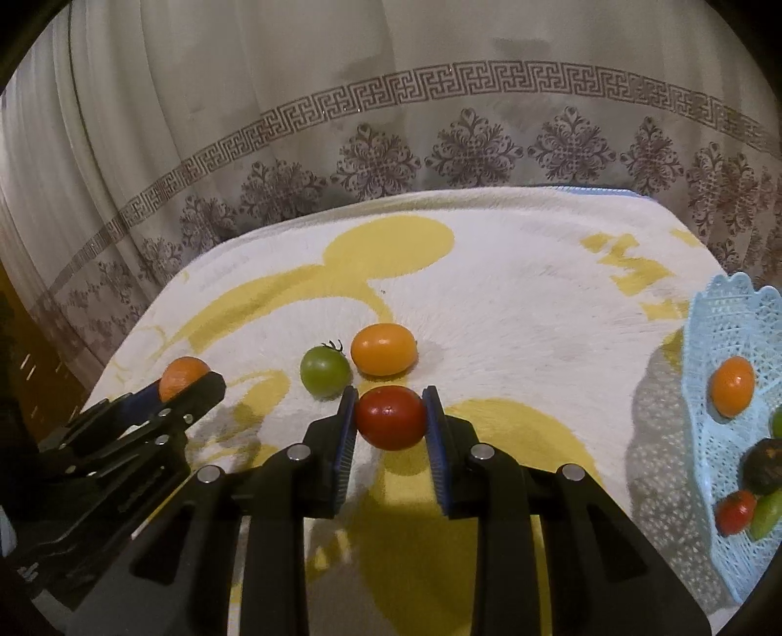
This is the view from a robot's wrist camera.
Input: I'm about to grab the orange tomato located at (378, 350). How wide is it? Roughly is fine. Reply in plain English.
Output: That'd be about 4 centimetres.
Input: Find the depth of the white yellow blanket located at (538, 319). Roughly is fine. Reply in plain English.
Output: Close to 20 centimetres.
